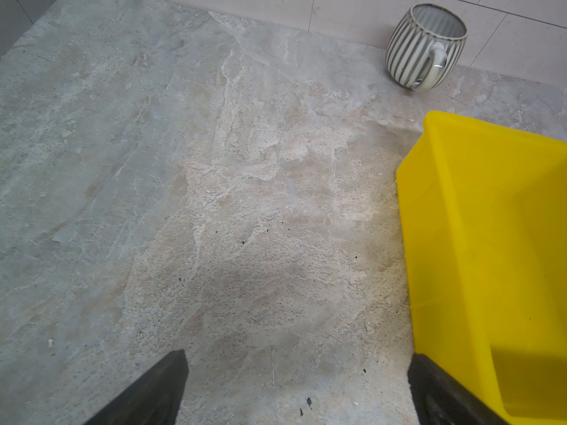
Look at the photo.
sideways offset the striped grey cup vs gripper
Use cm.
About 15.3 centimeters right.

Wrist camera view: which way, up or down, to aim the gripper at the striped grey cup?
Up, toward the striped grey cup.

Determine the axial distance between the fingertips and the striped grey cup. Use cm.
29.5 centimeters from the fingertips.

